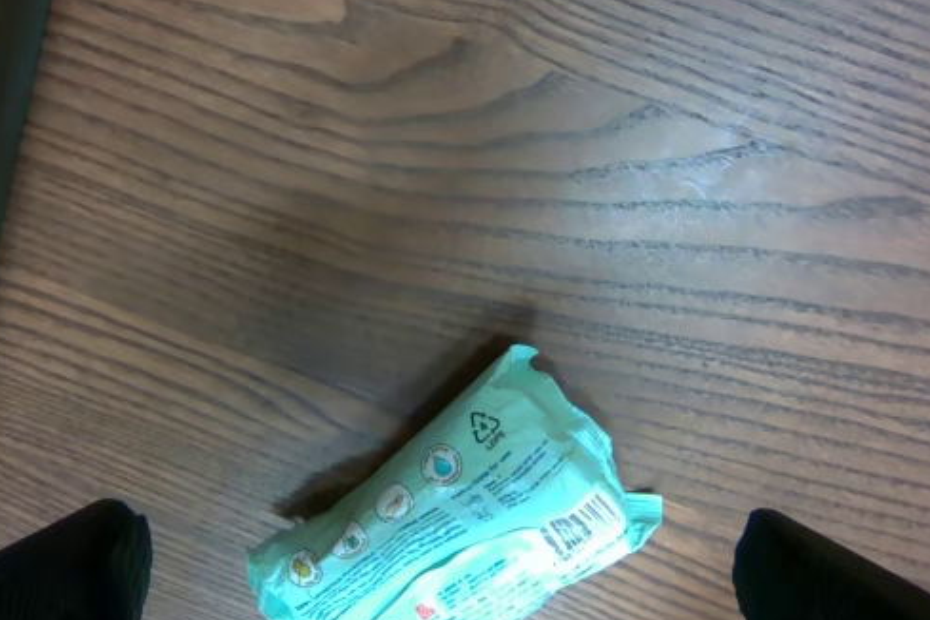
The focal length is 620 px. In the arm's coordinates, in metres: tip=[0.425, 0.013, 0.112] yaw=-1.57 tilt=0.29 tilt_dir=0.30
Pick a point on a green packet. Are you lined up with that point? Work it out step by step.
Green packet: at (493, 514)
Going straight down, the gripper lands at: (464, 356)
Offset right in the image ≈ 0.011 m
Offset up in the image ≈ -0.044 m
Image right, in the arm's axes = (cos(yaw), sin(yaw)) = (cos(-1.57), sin(-1.57)) = (0.001, -1.000)
Image up, in the arm's axes = (-sin(yaw), cos(yaw)) = (1.000, 0.001)
Move = offset right × image right + offset up × image up = 0.011 × (0.001, -1.000) + (-0.044) × (1.000, 0.001) = (-0.044, -0.011) m
Goal = tip + move = (0.425, 0.013) + (-0.044, -0.011) = (0.381, 0.002) m
Distance to move = √((-0.044)² + (-0.011)²) = 0.045 m
Lined up (within 0.02 m)? 0.045 ≥ 0.02, so no
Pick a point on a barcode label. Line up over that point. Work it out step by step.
Barcode label: at (590, 527)
Going straight down, the gripper lands at: (464, 356)
Offset right in the image ≈ 0.042 m
Offset up in the image ≈ -0.050 m
Image right, in the arm's axes = (cos(yaw), sin(yaw)) = (cos(-1.57), sin(-1.57)) = (0.001, -1.000)
Image up, in the arm's axes = (-sin(yaw), cos(yaw)) = (1.000, 0.001)
Move = offset right × image right + offset up × image up = 0.042 × (0.001, -1.000) + (-0.050) × (1.000, 0.001) = (-0.050, -0.042) m
Goal = tip + move = (0.425, 0.013) + (-0.050, -0.042) = (0.375, -0.029) m
Distance to move = √((-0.050)² + (-0.042)²) = 0.065 m
Lined up before the move (within 0.02 m)? 0.065 ≥ 0.02, so no
